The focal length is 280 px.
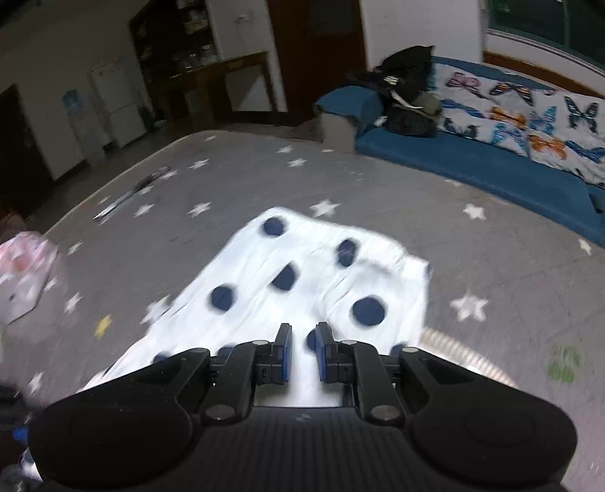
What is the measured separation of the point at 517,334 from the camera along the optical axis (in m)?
0.14

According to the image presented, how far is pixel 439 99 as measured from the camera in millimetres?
1162

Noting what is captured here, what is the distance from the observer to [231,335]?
158 millimetres

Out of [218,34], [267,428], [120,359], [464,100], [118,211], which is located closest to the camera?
[267,428]

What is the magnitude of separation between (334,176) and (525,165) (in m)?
1.13

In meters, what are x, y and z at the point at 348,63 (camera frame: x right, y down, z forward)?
(0.348, -1.462, 1.685)

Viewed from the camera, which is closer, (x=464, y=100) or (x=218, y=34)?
(x=464, y=100)

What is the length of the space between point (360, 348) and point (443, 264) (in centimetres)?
13.4

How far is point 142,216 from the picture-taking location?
31.7 centimetres

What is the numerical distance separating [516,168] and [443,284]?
1109mm

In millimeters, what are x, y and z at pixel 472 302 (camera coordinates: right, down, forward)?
(117, 27, 166)

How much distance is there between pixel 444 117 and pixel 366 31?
0.88 m

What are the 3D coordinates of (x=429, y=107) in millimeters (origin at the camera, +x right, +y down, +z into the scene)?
(587, -707, 1052)

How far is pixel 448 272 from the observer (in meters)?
0.19

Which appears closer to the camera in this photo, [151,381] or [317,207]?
[151,381]

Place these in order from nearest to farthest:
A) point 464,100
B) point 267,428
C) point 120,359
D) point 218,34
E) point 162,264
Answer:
point 267,428 < point 120,359 < point 162,264 < point 464,100 < point 218,34

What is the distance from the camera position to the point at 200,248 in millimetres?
249

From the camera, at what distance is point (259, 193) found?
0.30m

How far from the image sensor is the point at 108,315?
207 mm

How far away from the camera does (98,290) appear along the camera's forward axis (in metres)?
0.23

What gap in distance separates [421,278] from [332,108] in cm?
110.2

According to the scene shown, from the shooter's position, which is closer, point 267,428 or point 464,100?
point 267,428

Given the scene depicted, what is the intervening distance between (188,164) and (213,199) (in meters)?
0.15
